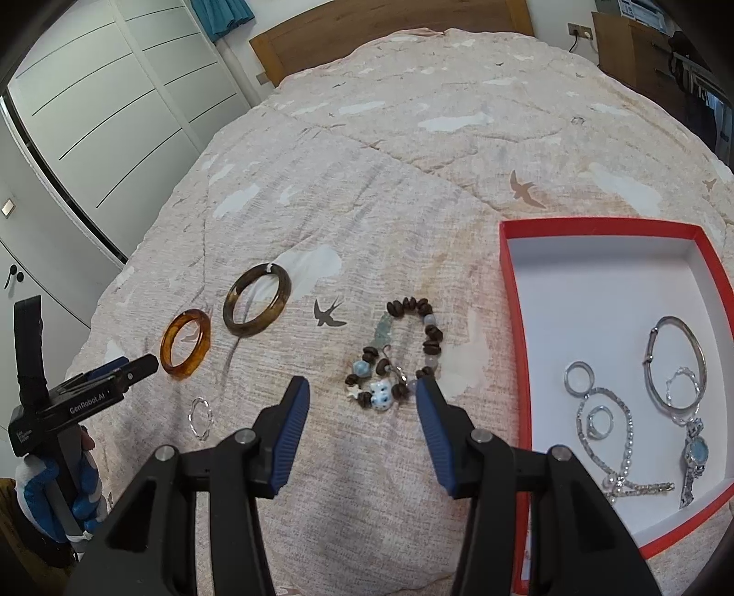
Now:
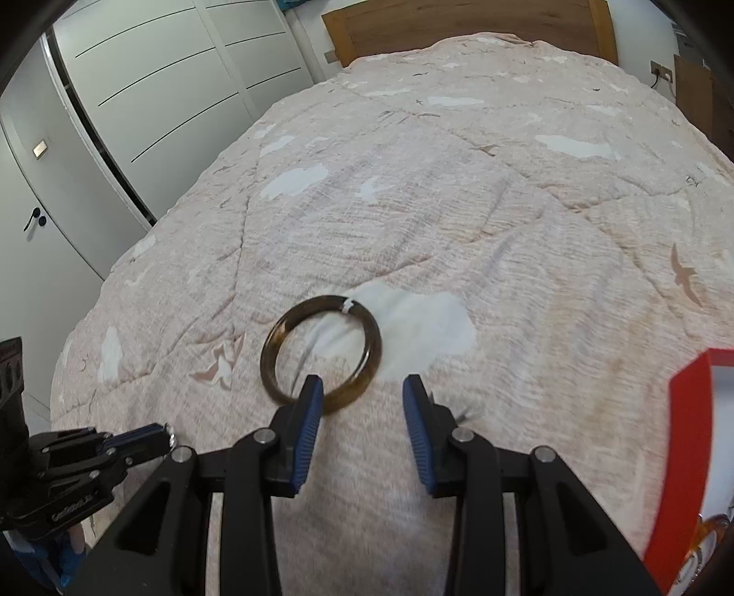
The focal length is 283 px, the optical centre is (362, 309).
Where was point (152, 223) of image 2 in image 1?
[123, 261]
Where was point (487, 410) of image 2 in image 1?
[345, 298]
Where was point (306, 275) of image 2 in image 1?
[247, 259]
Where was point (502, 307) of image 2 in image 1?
[358, 244]
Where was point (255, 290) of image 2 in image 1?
[217, 278]
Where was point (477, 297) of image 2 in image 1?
[343, 243]
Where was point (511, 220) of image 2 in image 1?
[376, 192]
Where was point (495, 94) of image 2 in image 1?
[397, 92]
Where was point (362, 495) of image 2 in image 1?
[283, 367]
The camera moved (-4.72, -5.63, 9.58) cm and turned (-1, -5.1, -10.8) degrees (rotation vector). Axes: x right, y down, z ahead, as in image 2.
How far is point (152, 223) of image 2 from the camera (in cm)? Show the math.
Match in image 1: (123, 261)
Lens distortion: too large to triangulate
Depth ≈ 79.4 cm
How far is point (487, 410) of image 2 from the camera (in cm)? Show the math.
Match in image 1: (345, 298)
Lens distortion: too large to triangulate
Depth ≈ 11.2 cm
